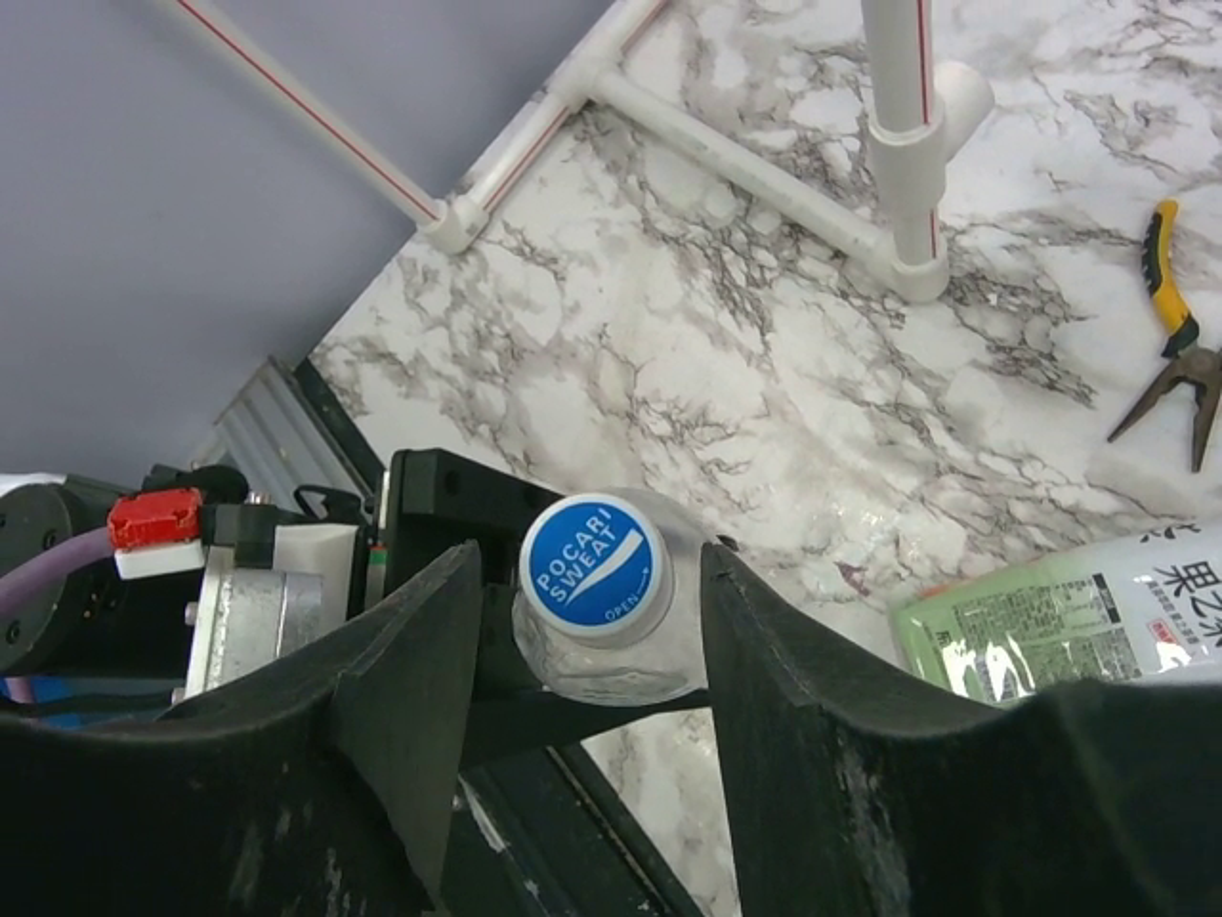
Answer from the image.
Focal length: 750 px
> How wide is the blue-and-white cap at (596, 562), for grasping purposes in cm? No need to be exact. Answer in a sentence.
It measures about 3cm.
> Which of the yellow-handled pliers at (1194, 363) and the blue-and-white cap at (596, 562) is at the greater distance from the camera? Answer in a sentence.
I'd go with the yellow-handled pliers.
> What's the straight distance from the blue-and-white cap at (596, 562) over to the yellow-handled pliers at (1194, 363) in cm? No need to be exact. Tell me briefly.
Around 42cm, point to point.
